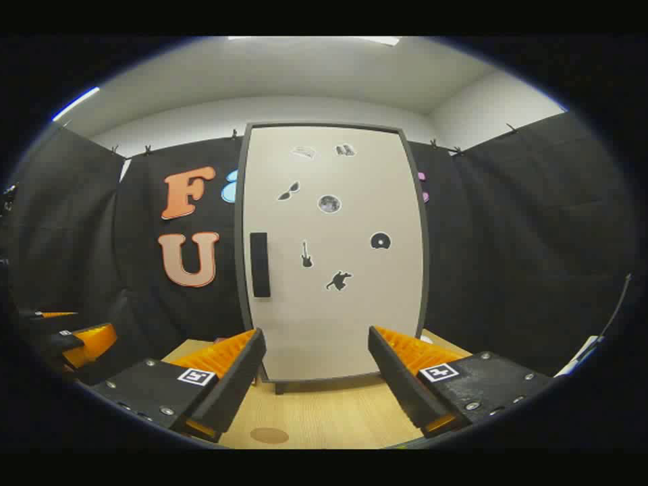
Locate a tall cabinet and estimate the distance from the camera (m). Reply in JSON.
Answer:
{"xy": [332, 250], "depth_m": 0.390}

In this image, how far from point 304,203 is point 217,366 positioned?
350mm

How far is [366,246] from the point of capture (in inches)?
15.55

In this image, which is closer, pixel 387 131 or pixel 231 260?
pixel 387 131

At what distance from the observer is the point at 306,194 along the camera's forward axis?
15.29 inches

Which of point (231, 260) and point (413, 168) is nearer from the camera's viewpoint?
point (413, 168)

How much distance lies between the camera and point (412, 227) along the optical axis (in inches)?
15.87

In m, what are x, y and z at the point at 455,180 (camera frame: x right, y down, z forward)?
(0.855, -0.479, 1.036)

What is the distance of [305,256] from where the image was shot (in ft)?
1.261

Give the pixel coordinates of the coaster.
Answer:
[268, 435]

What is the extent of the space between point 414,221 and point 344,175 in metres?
0.182

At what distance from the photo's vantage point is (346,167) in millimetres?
397

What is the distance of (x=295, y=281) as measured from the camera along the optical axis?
38.1 cm

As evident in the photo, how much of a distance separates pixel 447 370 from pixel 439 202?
3.900 feet

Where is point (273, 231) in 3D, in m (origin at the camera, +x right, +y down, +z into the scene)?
(-0.096, -0.026, 0.379)

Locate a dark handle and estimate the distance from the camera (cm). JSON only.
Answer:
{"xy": [260, 265], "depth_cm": 36.4}

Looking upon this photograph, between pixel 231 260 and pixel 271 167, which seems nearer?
pixel 271 167

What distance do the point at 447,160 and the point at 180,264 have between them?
5.674 ft

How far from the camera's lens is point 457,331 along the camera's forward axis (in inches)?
38.53

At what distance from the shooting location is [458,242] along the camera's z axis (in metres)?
1.008
